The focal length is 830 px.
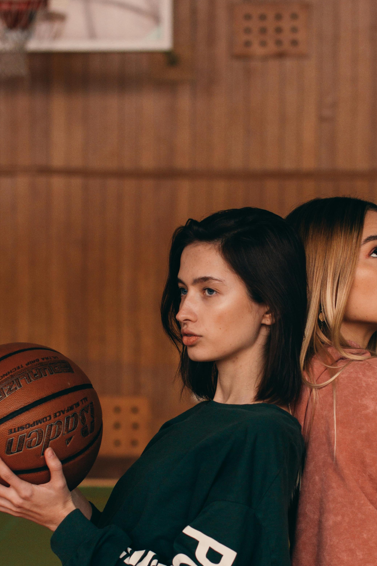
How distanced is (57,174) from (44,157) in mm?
174

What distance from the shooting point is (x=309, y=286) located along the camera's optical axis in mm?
1485

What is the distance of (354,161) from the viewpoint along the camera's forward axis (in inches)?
269

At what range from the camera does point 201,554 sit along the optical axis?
3.96 ft

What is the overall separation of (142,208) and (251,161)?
0.99 meters

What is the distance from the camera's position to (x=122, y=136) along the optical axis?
7.02 metres

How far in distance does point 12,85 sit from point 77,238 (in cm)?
136

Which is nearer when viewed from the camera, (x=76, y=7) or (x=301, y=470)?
(x=301, y=470)

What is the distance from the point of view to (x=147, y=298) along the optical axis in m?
6.97

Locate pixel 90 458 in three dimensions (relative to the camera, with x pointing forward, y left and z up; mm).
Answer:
(1574, 189, -336)

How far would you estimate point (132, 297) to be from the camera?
22.9 ft

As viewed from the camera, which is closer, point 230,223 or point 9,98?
point 230,223

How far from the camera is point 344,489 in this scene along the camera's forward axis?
52.5 inches

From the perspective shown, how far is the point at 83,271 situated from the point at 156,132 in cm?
130

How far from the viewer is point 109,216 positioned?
7020 mm

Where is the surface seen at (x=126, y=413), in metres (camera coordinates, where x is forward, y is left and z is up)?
(6.90, 0.52, -1.09)

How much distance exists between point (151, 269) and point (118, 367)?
867 mm

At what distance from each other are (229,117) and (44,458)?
18.8ft

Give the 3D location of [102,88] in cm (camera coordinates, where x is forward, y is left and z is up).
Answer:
(702, 70, 159)

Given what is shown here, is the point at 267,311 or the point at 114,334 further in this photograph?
the point at 114,334

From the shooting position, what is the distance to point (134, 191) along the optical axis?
22.9 feet
